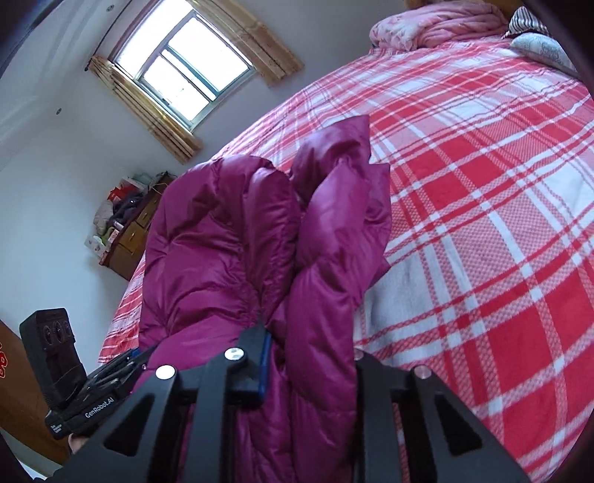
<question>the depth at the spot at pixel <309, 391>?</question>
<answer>The spot at pixel <309, 391> sits about 0.071 metres away.</answer>
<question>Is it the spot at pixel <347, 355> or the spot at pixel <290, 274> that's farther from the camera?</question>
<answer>It's the spot at pixel <290, 274>.</answer>
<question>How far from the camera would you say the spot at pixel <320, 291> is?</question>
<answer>Depth: 0.082 metres.</answer>
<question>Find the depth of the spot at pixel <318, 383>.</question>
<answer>0.069 metres.</answer>
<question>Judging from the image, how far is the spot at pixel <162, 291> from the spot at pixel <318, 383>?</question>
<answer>Somewhere around 0.122 metres.</answer>
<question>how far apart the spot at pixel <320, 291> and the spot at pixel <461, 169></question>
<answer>My estimate is 0.173 metres.</answer>
